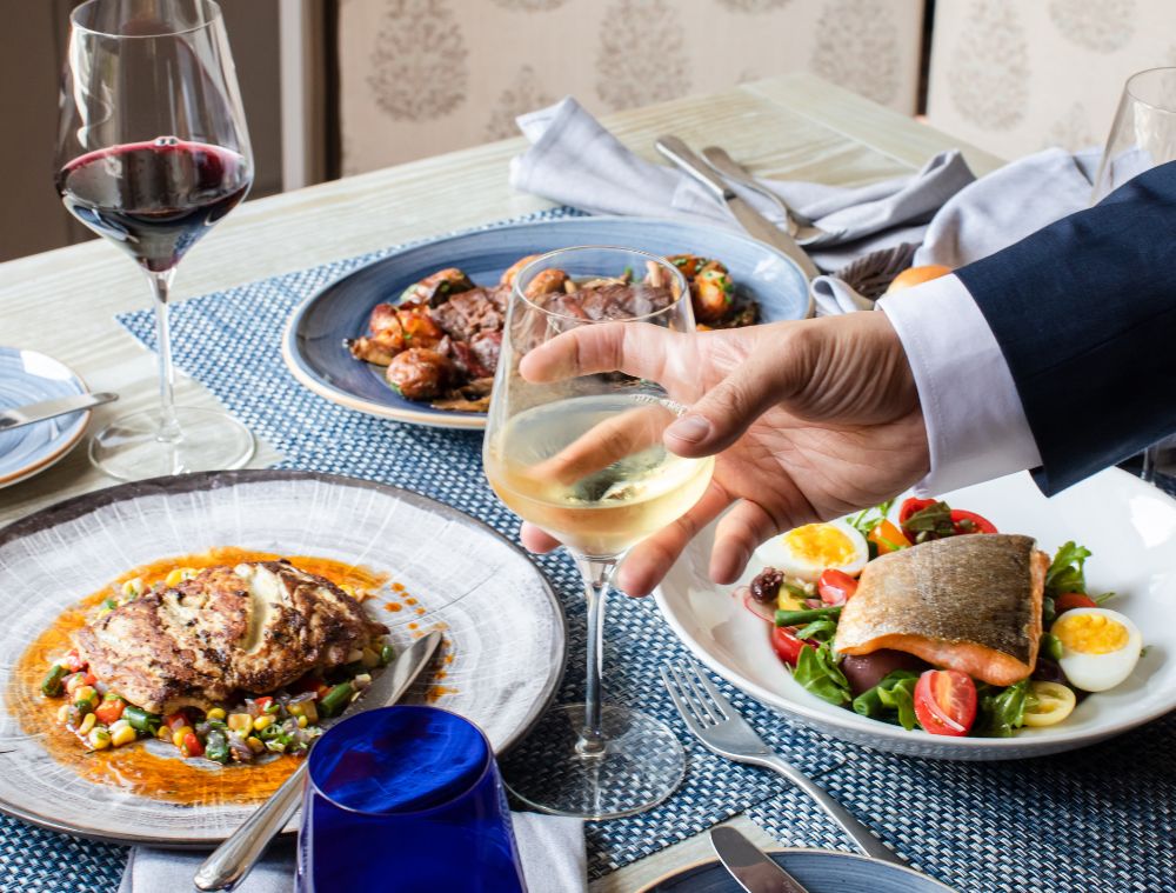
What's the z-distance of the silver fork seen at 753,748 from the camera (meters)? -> Close to 0.781 meters.
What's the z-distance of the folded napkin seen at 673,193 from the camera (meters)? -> Close to 1.276 meters.
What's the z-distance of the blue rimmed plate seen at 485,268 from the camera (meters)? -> Close to 1.161 meters.
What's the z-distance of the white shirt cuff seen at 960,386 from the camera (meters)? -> Close to 0.849 meters.
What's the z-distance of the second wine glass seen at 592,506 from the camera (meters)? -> Close to 0.716 meters.
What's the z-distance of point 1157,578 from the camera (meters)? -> Close to 0.861 meters.
